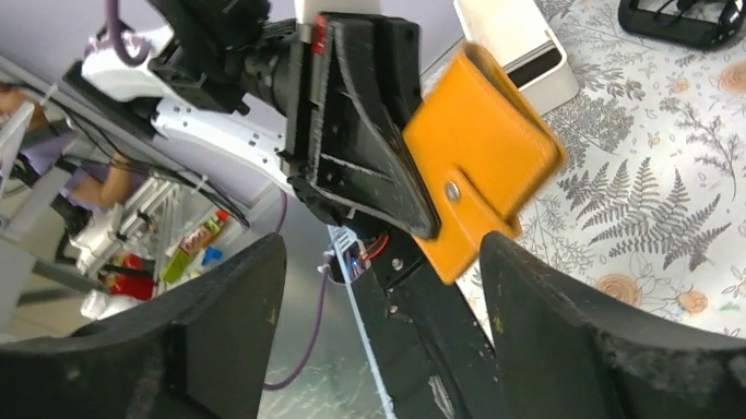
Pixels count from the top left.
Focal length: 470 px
**Question:** How far in front of the end effector tip, along its axis, is the orange card holder seen at (x=487, y=153)? Use inches.
**Answer:** 2.5

**Question:** In which lateral direction, left or right, does the orange card holder seen at (x=487, y=153) sit relative to the gripper?
**Answer:** right

